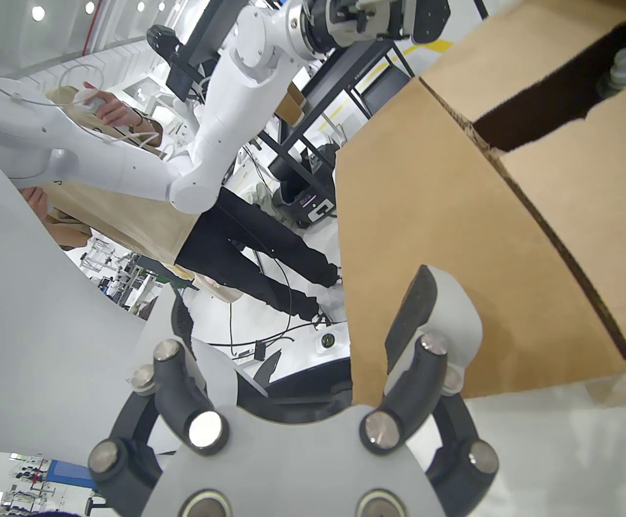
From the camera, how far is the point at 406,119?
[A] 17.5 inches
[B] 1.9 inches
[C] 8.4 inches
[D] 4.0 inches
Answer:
C
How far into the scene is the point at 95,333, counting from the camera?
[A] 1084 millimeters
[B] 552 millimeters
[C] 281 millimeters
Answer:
C
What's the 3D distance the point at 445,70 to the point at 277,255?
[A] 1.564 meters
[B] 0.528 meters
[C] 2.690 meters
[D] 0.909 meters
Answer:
D
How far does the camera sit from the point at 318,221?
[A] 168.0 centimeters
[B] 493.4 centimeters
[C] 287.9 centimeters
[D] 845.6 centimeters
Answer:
A
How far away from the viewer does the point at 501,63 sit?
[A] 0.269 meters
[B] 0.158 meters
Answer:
B
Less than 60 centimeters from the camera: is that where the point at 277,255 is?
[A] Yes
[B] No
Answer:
B
